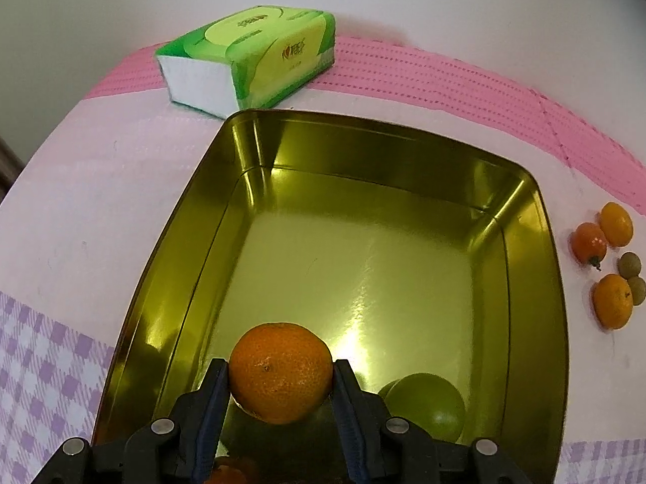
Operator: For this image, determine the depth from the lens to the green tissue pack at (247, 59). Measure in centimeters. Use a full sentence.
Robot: The camera is separated from the green tissue pack at (247, 59) by 16.6 centimeters.
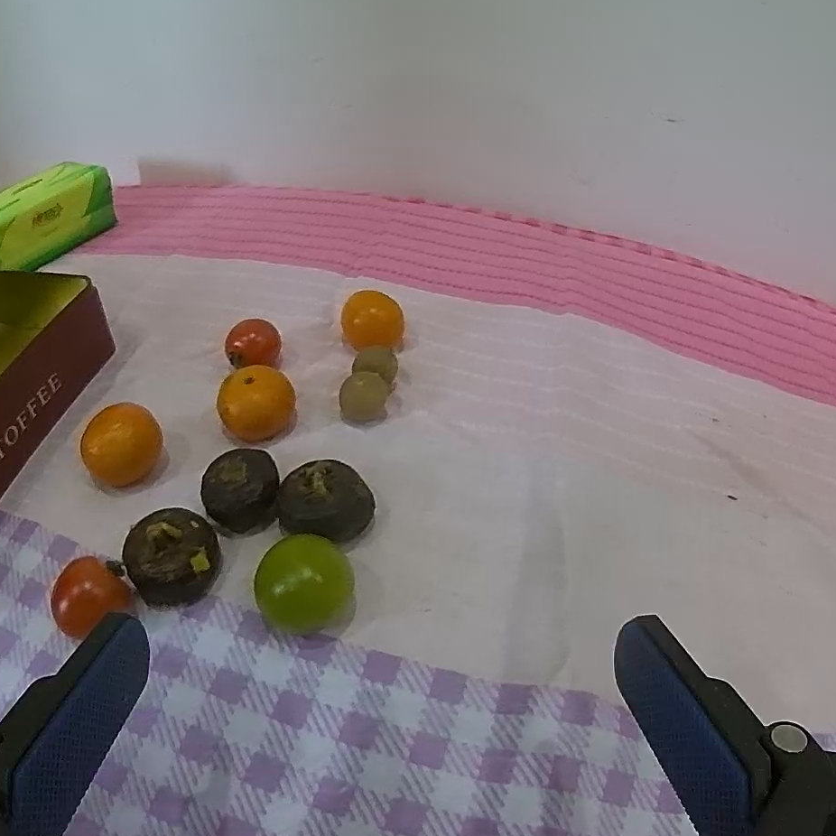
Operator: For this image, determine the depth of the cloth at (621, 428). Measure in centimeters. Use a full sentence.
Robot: The camera is separated from the cloth at (621, 428) by 28.1 centimeters.
